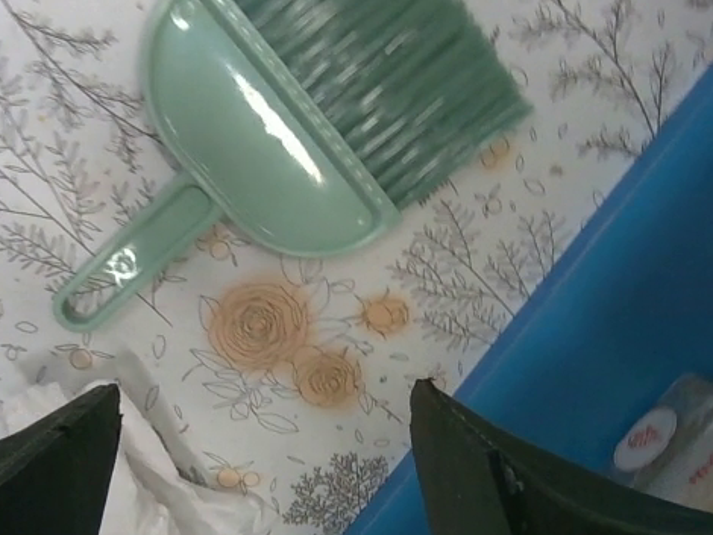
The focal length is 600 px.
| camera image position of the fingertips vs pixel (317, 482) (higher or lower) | higher |
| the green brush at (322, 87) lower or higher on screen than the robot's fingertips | higher |
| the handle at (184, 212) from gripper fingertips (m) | 0.11 |
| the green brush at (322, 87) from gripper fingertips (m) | 0.14 |
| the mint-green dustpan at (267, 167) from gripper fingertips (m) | 0.12 |
